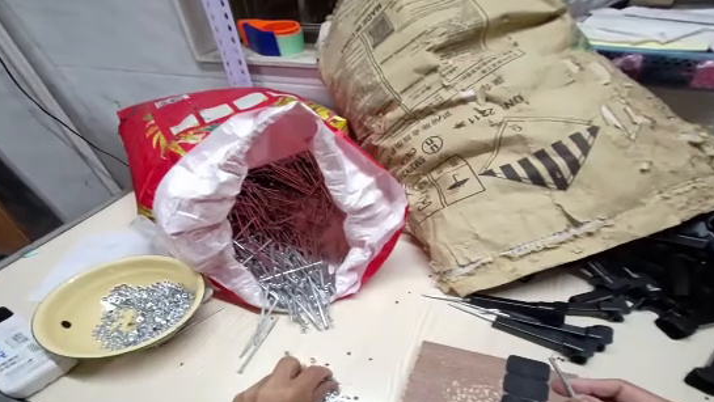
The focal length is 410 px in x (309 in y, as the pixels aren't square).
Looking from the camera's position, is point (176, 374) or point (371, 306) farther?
point (371, 306)

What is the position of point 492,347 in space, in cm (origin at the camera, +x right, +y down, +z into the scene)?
(14.5, 20.8, 41.7)

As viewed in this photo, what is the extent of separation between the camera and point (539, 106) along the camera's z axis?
0.512 metres

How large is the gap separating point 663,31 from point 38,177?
4.862 feet

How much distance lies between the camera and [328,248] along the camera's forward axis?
560 millimetres

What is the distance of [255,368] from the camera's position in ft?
1.284

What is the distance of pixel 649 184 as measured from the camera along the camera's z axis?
0.474 m

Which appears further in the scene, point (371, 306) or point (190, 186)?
point (371, 306)

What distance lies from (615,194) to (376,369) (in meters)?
0.362

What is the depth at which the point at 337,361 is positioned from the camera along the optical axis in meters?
0.398

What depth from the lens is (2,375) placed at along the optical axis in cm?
36.3

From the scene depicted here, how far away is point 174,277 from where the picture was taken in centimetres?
47.8

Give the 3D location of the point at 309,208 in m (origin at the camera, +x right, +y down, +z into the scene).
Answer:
(-0.075, 0.018, 0.656)

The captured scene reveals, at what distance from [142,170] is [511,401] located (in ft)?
1.884

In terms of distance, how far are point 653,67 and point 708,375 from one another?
54.8 cm

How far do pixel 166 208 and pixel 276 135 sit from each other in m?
0.168

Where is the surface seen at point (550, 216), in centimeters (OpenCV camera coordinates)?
(21.6, 2.6, 47.4)

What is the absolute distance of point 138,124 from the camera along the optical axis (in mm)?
692

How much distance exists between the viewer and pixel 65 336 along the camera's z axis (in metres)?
0.409

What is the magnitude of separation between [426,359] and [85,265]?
18.80 inches
